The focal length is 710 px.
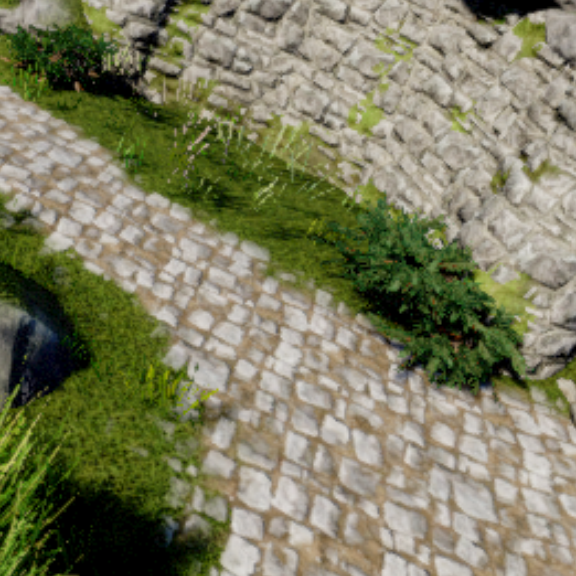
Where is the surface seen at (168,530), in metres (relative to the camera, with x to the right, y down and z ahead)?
(-0.92, 1.84, 5.18)

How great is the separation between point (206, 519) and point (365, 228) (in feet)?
15.7

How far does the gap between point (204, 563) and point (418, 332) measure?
456 centimetres

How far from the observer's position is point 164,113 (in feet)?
40.3

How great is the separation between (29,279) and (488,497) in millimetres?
4905

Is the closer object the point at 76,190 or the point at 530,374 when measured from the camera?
the point at 76,190

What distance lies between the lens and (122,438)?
566cm

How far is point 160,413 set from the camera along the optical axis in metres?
6.10

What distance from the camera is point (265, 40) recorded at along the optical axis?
1310 centimetres

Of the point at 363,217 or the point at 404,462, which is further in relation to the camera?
the point at 363,217

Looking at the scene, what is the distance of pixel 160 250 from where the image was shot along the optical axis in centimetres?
820

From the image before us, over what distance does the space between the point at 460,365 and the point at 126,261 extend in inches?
157

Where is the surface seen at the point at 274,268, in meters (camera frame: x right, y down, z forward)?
(-0.25, -0.23, 9.09)

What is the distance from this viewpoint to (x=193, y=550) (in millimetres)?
5148

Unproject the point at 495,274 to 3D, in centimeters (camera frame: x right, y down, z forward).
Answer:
(236, -13, 935)

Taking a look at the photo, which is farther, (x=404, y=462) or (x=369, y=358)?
(x=369, y=358)

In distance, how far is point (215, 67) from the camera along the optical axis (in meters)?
13.2

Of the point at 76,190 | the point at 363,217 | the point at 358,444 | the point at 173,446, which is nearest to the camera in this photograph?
the point at 173,446

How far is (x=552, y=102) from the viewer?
10.5 m

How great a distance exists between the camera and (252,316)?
315 inches

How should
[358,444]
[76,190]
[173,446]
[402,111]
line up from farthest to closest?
1. [402,111]
2. [76,190]
3. [358,444]
4. [173,446]

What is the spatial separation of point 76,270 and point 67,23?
7056 mm

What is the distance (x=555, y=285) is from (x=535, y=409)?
1.47 m
